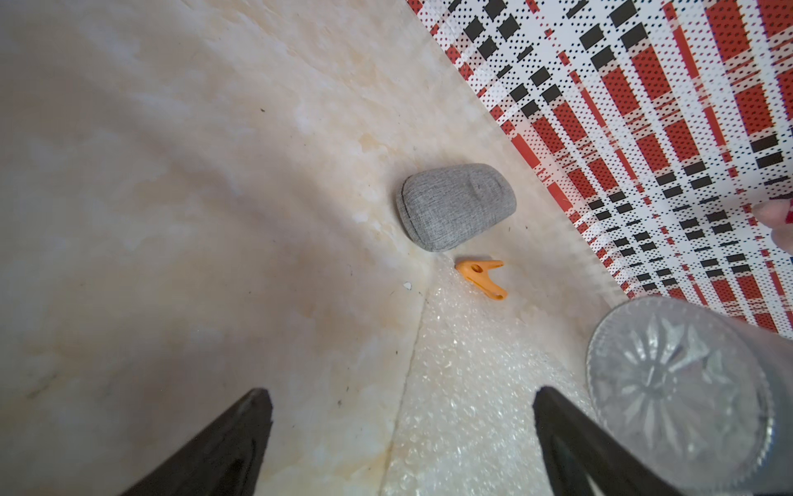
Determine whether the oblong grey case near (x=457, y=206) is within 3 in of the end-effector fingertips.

nope

